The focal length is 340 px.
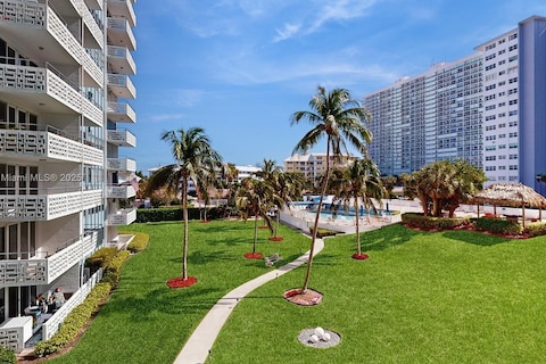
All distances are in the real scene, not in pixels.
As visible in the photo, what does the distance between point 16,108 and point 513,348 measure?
25081 mm

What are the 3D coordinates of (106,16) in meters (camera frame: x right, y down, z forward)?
(-14.05, -14.10, 30.16)

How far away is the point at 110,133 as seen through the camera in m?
31.6

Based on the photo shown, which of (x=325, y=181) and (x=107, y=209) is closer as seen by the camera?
(x=325, y=181)

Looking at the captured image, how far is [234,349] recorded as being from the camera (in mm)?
14293

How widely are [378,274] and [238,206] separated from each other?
13046mm

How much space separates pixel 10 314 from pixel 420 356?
745 inches

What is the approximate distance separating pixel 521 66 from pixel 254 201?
75050 mm

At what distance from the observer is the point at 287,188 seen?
127 feet

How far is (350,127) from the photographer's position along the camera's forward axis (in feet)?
61.2

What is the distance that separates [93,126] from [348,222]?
2693 centimetres

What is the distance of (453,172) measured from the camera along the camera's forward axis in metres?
31.3

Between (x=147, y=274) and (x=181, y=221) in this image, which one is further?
(x=181, y=221)

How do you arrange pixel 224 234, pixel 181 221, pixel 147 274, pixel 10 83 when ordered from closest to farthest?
1. pixel 10 83
2. pixel 147 274
3. pixel 224 234
4. pixel 181 221

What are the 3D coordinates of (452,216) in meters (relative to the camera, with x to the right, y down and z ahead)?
(17.80, 3.44, 32.49)

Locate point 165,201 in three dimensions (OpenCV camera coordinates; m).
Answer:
(-18.93, 3.53, 62.70)

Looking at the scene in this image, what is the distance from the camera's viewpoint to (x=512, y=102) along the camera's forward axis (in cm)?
7300

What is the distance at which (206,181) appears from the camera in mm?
22952

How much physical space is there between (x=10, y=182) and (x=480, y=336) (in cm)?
2284

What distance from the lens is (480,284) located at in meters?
19.2

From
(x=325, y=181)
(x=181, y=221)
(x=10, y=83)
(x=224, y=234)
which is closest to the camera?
(x=10, y=83)

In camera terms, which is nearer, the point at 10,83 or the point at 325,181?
the point at 10,83

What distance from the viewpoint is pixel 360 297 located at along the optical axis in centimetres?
1897
